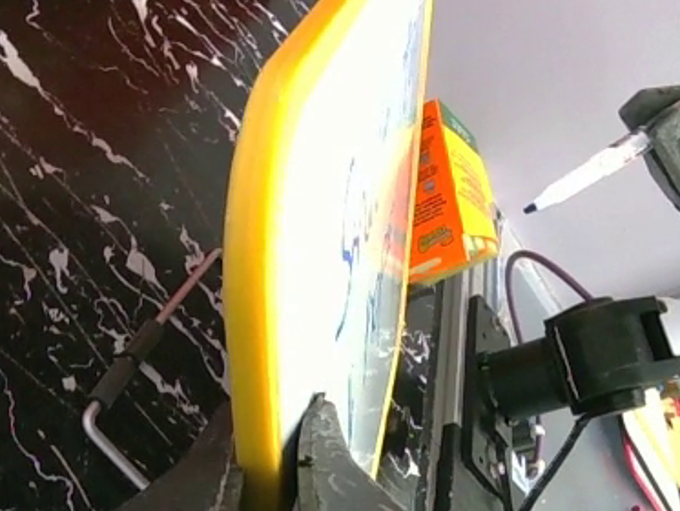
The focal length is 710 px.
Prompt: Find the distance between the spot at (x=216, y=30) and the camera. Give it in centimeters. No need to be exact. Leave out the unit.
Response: 50

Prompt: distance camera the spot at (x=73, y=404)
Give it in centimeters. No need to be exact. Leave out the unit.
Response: 28

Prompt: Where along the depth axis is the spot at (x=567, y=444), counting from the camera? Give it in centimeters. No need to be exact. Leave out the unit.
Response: 58

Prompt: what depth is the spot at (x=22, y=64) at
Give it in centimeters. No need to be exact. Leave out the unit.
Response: 33

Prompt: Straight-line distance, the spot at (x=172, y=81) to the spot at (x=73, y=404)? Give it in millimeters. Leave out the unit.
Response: 222

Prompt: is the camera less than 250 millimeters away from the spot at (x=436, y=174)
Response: No.

